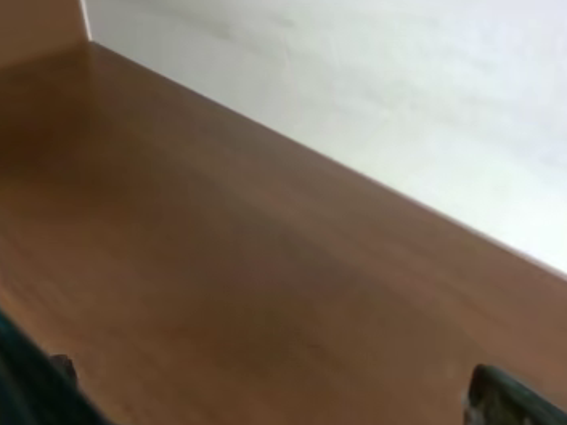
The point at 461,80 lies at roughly 21.8 inches from the camera.
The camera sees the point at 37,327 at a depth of 19.6 inches.
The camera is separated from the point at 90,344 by 19.2 inches.
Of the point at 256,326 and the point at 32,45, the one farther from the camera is the point at 32,45.
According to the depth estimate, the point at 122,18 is 36.7 inches from the camera.
